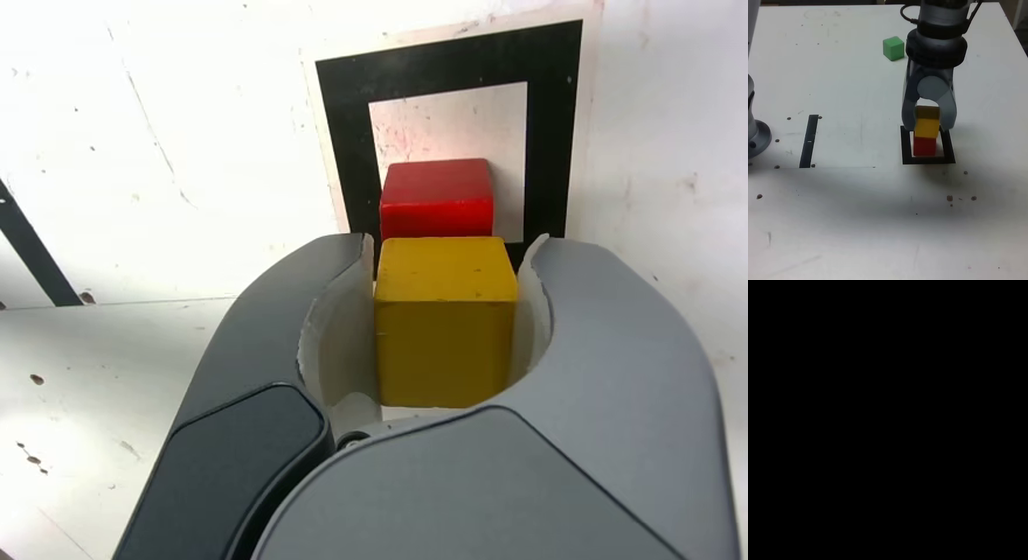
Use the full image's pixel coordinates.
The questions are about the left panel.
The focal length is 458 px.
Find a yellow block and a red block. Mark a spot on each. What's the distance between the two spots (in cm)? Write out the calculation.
Yellow block: pixel (444, 326), depth ≈ 12.1 cm
Red block: pixel (438, 198), depth ≈ 16.3 cm
Offset in the image plane ≈ 4.2 cm
Depth offset = 16.3 − 12.1 = 4.2 cm
Straight-line distance = √(offset in the image plane² + depth offset²) = √(4.2² + 4.2²) = 5.9 cm
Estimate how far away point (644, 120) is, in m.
0.174
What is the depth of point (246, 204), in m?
0.216
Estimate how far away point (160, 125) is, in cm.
19.8
